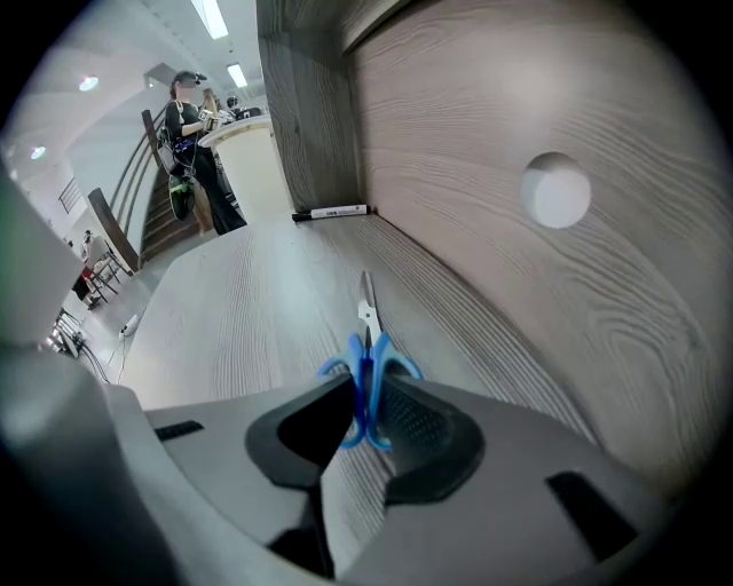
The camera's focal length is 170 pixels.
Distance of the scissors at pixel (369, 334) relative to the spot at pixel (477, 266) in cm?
The distance is about 12.5 cm.
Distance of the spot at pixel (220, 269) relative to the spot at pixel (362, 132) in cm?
The distance is about 32.1 cm.
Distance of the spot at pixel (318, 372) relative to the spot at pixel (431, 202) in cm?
The distance is about 20.8 cm.
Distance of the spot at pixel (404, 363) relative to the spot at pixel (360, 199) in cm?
The distance is about 30.8 cm.
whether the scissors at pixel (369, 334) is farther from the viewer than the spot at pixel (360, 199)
no
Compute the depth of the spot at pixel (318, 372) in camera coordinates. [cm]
Roughly 13.0 cm.
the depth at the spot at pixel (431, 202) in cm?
Maybe 17.8 cm.
